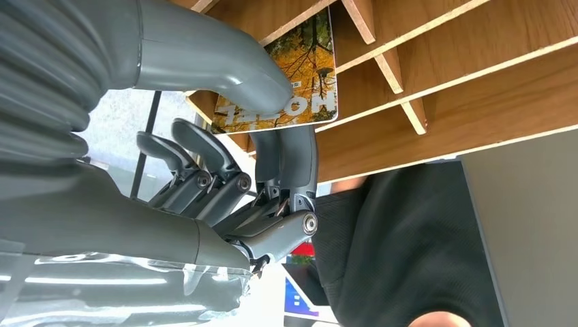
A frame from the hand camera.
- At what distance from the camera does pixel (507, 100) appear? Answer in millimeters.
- About 125 millimeters from the camera.
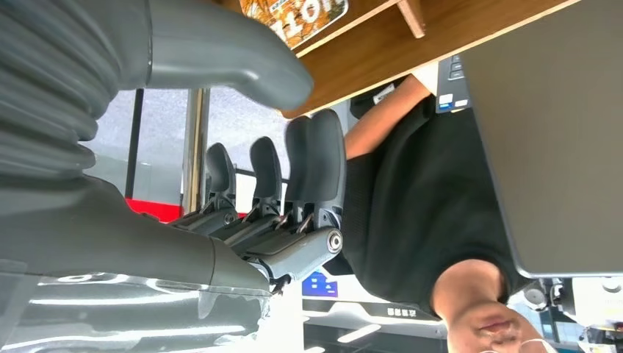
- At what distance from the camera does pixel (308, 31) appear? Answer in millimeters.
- About 141 millimeters from the camera.
